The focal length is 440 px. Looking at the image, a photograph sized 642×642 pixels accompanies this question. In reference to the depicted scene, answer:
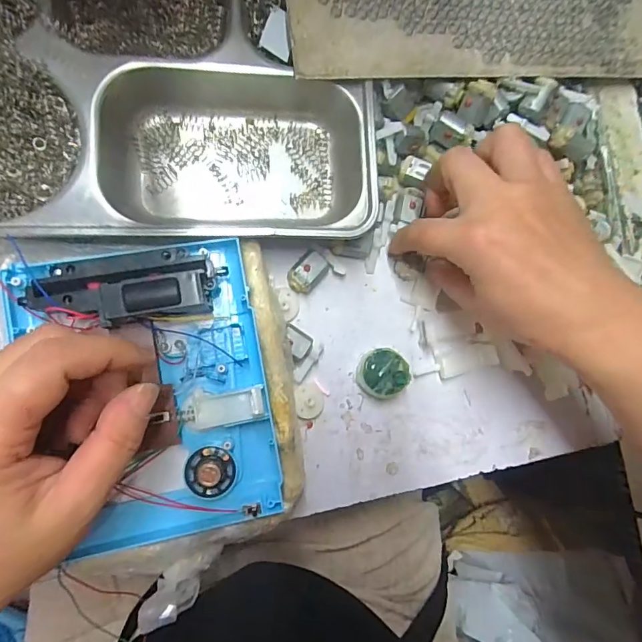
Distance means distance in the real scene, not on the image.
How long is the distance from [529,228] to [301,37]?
0.18 m

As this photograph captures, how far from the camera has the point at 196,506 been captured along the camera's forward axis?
0.25m

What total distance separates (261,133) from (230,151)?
1.00 inches

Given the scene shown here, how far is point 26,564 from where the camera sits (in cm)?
18.0

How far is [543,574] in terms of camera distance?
56.3 centimetres

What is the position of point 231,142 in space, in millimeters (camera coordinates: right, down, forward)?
(-61, -123, 301)

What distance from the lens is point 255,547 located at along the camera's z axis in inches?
14.43

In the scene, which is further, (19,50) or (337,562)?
(337,562)

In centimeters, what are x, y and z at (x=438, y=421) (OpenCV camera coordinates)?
(8.4, 7.2, 31.6)

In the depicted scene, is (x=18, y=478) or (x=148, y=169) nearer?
(x=18, y=478)

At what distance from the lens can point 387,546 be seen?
363mm

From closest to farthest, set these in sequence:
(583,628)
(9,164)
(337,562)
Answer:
(9,164) → (337,562) → (583,628)

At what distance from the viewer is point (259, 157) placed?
0.30 m

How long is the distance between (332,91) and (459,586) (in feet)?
1.58

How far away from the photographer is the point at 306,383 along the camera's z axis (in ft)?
0.98

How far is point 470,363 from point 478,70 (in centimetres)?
20.1

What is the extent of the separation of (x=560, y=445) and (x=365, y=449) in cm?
14.9

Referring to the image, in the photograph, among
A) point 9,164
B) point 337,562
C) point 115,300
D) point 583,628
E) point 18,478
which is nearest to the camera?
point 18,478

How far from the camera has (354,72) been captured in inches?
10.89

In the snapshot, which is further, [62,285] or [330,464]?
[330,464]

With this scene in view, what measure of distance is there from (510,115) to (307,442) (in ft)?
0.88

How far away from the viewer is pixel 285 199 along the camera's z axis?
30.5 cm

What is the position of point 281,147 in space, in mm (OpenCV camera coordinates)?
(-28, -121, 305)
